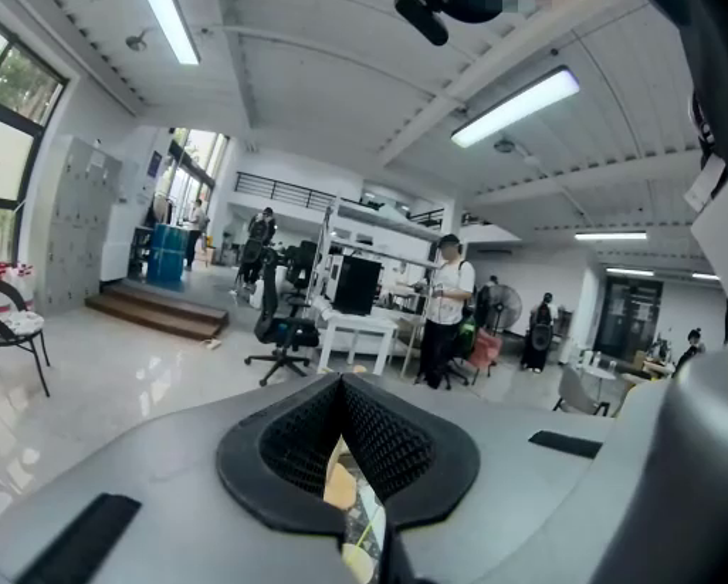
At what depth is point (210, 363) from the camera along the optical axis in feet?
5.27

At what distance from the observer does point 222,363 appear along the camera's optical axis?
5.480 feet

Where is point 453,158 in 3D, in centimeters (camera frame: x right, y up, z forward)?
(123.4, 172.4, 245.5)

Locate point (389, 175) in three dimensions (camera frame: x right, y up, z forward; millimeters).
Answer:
(410, 1691, 2872)

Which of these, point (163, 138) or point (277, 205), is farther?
point (277, 205)

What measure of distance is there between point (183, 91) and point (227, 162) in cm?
292.9

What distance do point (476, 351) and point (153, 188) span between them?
5806mm

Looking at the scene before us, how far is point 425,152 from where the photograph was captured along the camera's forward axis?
8.104 ft

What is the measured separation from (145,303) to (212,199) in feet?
11.64

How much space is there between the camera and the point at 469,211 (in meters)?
3.54

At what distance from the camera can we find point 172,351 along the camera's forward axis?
1485 millimetres

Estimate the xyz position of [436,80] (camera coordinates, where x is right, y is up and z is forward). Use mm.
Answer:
(681, 1742, 1284)

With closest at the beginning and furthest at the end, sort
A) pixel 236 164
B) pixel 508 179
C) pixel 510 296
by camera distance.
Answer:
pixel 508 179 < pixel 510 296 < pixel 236 164

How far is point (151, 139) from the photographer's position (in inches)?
76.45

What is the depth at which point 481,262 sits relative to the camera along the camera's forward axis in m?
5.63

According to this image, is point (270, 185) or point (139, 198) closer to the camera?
point (139, 198)

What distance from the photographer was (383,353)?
1.82m

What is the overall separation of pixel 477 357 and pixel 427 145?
2747 mm

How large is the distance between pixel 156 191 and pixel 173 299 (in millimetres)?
2507

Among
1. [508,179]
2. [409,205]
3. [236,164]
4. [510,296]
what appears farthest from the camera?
[409,205]

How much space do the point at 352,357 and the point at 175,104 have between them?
410.5 cm

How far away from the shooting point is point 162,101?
1.42m

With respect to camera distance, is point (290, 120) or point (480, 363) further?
point (480, 363)
